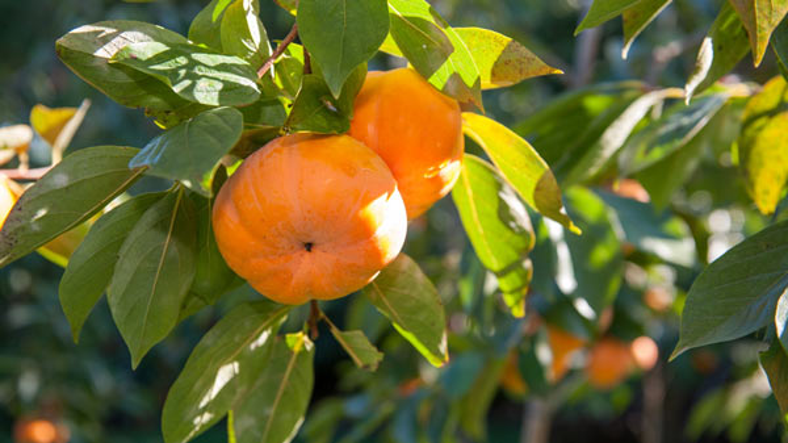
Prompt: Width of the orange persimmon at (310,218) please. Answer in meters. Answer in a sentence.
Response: The orange persimmon at (310,218) measures 0.077 m across.

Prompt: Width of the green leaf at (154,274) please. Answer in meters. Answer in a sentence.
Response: The green leaf at (154,274) measures 0.032 m across.

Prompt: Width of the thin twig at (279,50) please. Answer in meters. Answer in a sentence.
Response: The thin twig at (279,50) measures 0.004 m across.

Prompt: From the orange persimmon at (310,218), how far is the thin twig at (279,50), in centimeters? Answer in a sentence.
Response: The segment joining the orange persimmon at (310,218) and the thin twig at (279,50) has a length of 7.6 cm.

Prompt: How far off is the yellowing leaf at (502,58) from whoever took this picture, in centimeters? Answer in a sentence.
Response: The yellowing leaf at (502,58) sits 53.1 cm from the camera.

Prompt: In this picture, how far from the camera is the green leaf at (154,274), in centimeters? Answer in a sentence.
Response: From the lens, the green leaf at (154,274) is about 51.3 cm away.

